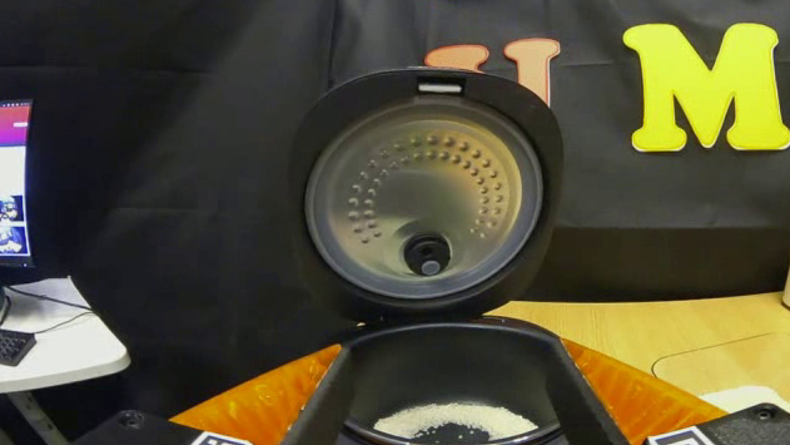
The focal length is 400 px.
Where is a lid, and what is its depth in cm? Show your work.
Pixel: (427, 152)
Edges: (295, 204), (559, 181)
Size in pixels = sqrt((559 - 295)^2 + (204 - 181)^2) = 265 px
Physical size: about 20.8 cm
Distance = focal length * physical size / size in pixels = 400 * 20.8 / 265 = 31.4 cm
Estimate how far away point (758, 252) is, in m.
0.610
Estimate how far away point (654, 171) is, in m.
0.687
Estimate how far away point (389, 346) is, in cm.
31.4
